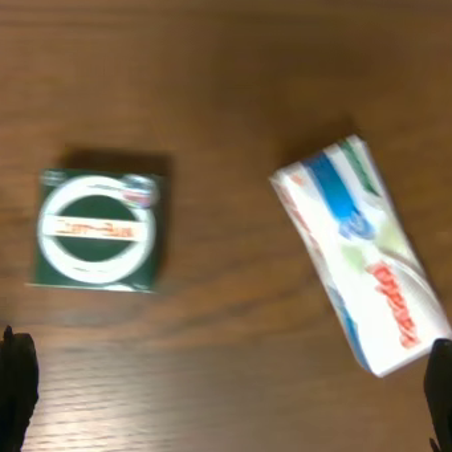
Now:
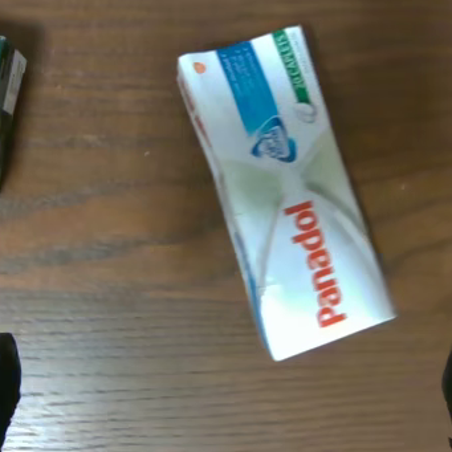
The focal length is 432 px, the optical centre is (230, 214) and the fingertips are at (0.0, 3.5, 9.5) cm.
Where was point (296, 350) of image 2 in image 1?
[388, 366]
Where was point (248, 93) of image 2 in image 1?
[330, 191]
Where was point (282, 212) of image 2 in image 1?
[366, 272]
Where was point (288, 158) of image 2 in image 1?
[366, 234]
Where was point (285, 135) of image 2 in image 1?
[362, 219]
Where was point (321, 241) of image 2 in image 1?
[395, 287]
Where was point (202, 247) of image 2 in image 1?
[303, 298]
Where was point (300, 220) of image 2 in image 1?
[378, 275]
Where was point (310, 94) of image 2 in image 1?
[374, 186]
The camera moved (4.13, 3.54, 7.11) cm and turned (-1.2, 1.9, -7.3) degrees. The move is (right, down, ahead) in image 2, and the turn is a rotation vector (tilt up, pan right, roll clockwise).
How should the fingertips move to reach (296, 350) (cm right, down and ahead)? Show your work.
Same point in image 1: (388, 366)
Lens distortion: small
Without the rotation = (388, 366) rotated by (1.2, -1.9, 7.3) degrees = (351, 372)
Shift in x = 351 - 296 = 55 px
Pixels from centre = 351 - 230 = 121 px
Depth = (focal length * move right - pixels from centre * move ahead) / shift = (432 * 4.13 - 121 * 7.11) / 55 = (1784.16 - 860.31) / 55 = 923.85 / 55 = 16.8 cm
Right of the camera = (x - centre x) * depth / focal length = (296 - 230) * 16.8 / 432 = 2.6 cm
Down from the camera = (y - centre y) * depth / focal length = (350 - 214) * 16.8 / 432 = 5.3 cm
From the fingertips = (right, down, depth) - fingertips = (2.6, 5.3, 16.8) - (0.0, 3.5, 9.5) = (2.6, 1.8, 7.3) cm
Between the fingers? no
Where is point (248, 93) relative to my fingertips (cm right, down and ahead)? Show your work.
Same point in image 1: (330, 191)
Lens distortion: small
Without the rotation = (330, 191) rotated by (1.2, -1.9, 7.3) degrees = (318, 194)
Shift in y = 194 - 93 = 101 px
Pixels from centre = 194 - 214 = -20 px
Depth = (focal length * move down - pixels from centre * move ahead) / shift = (432 * 3.54 - (-20) * 7.11) / 101 = (1529.28 - (-142.2)) / 101 = 1671.48 / 101 = 16.5 cm
Right of the camera = (x - centre x) * depth / focal length = (248 - 230) * 16.5 / 432 = 0.7 cm
Down from the camera = (y - centre y) * depth / focal length = (93 - 214) * 16.5 / 432 = -4.6 cm
From the fingertips = (right, down, depth) - fingertips = (0.7, -4.6, 16.5) - (0.0, 3.5, 9.5) = (0.7, -8.1, 7.0) cm
Between the fingers? no
